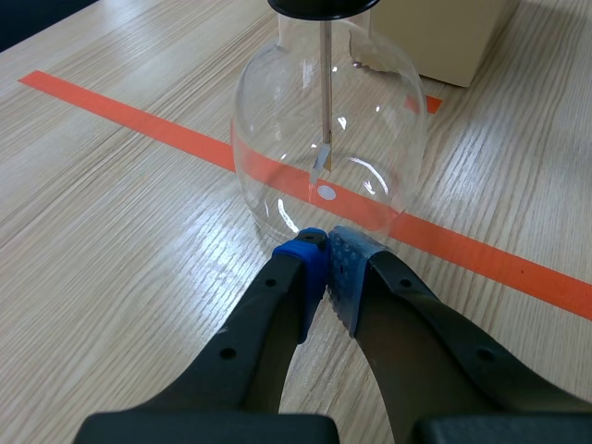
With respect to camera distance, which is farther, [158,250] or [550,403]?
[158,250]

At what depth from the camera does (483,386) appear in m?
0.066

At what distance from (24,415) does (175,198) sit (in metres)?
0.130

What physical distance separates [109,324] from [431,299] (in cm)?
15.9

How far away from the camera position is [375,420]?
0.491ft

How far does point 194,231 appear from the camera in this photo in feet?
0.695

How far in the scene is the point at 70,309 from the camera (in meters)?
0.188

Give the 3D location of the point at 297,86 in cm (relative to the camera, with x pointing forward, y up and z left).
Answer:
(13.7, 5.4, 0.1)

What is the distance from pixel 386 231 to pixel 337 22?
0.376 feet

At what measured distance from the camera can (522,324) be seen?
6.66 inches

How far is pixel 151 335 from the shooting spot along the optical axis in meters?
0.177

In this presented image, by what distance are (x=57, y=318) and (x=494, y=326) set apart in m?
0.216

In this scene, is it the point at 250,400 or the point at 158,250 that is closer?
the point at 250,400

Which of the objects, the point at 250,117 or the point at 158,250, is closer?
the point at 250,117

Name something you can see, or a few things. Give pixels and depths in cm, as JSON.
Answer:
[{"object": "thin rod", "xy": [326, 83], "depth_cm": 13.2}]

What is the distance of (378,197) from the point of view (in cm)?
21.6

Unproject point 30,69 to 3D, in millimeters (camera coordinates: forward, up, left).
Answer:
(328, 146, 245)

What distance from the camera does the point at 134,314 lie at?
184mm
